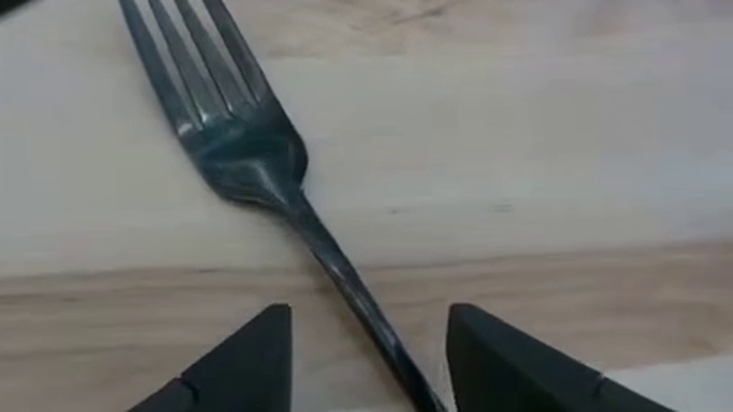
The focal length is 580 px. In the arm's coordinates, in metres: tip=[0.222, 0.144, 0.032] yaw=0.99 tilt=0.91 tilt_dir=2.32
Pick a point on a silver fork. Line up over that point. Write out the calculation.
Silver fork: at (242, 144)
Where the gripper would land: (352, 355)
Error right in the picture ~ -0.027 m
Error up in the picture ~ 0.043 m
Picture right, in the arm's axes = (cos(yaw), sin(yaw)) = (cos(0.99), sin(0.99)) = (0.549, 0.836)
Picture up, in the arm's axes = (-sin(yaw), cos(yaw)) = (-0.836, 0.549)
Move = error right * picture right + error up * picture up = -0.027 * (0.549, 0.836) + 0.043 * (-0.836, 0.549) = (-0.051, 0.001) m
Goal = tip + move = (0.222, 0.144) + (-0.051, 0.001) = (0.171, 0.145) m
Length of the move = sqrt((-0.051)**2 + 0.001**2) = 0.051 m
Lined up already (within 0.02 m)? 0.051 >= 0.02, so no
